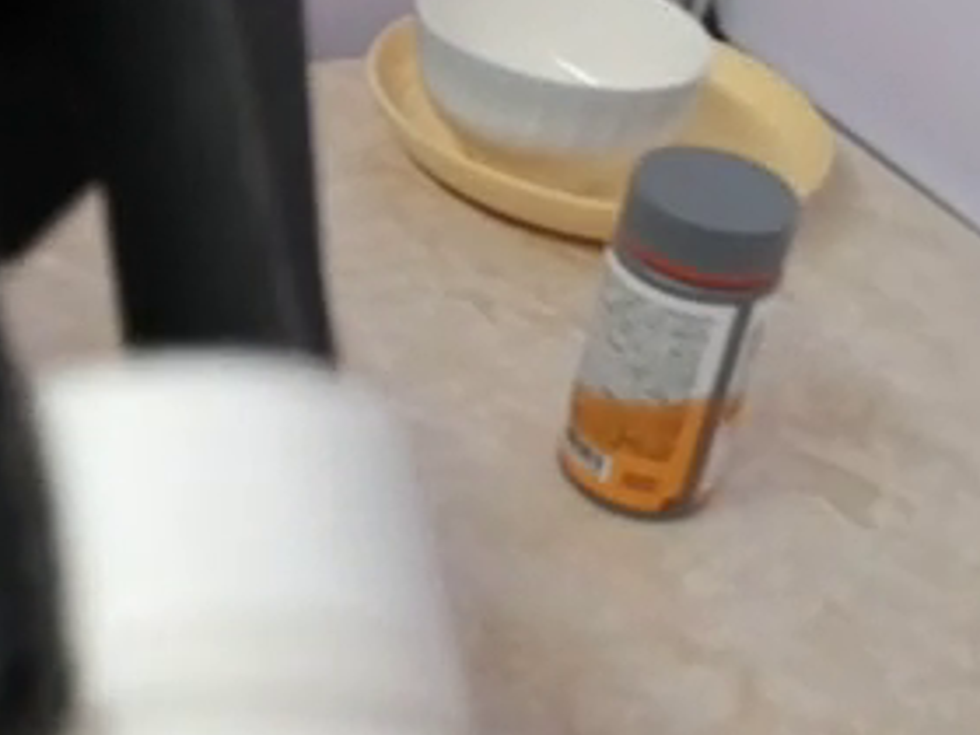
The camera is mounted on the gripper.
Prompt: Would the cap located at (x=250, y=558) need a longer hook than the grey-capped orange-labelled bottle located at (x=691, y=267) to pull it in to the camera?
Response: no

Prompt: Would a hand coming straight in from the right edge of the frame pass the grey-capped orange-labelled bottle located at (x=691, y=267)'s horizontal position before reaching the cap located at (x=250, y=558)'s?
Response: yes

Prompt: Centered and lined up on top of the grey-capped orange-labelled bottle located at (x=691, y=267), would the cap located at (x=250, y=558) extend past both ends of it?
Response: no

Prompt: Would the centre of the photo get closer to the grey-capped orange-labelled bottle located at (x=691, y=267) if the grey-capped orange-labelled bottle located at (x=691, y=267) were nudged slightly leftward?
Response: yes

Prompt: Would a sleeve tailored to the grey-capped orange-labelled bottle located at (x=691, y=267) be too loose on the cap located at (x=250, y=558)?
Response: yes

